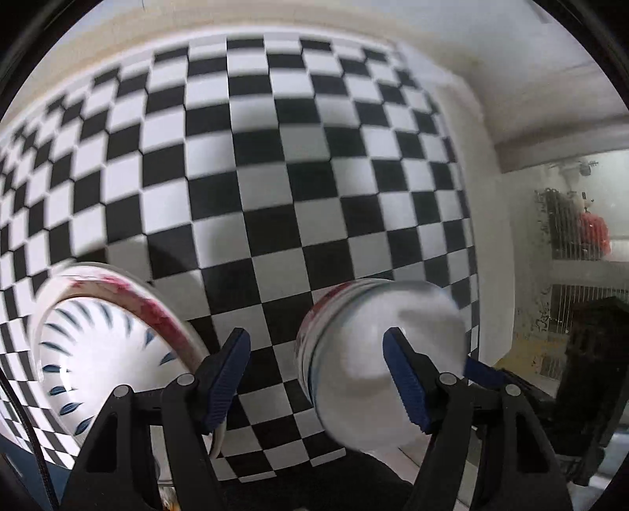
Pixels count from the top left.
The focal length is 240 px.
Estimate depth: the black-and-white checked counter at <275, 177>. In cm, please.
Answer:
20.0 cm.
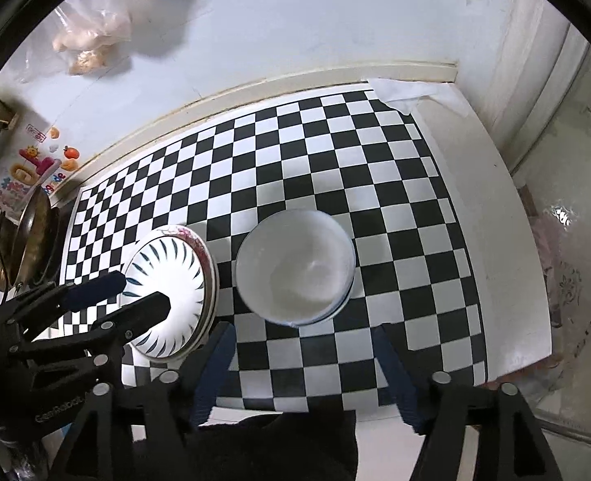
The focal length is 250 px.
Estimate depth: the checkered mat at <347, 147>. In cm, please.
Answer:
38.3 cm.
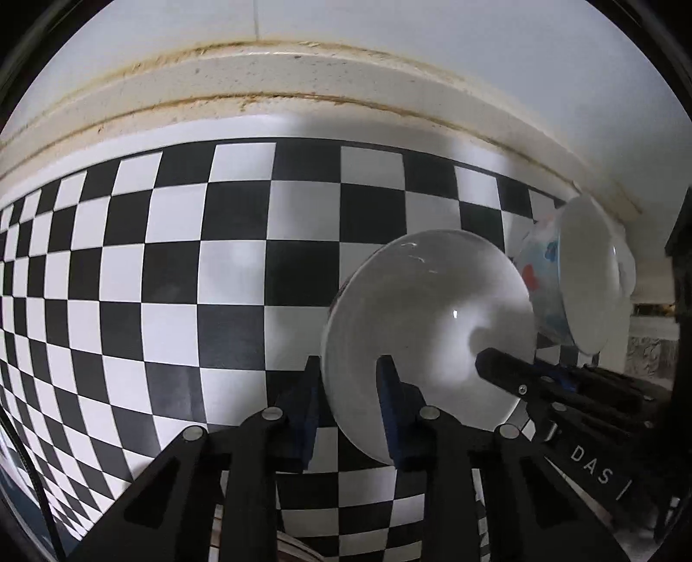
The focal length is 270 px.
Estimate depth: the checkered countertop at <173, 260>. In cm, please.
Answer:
14.1 cm.
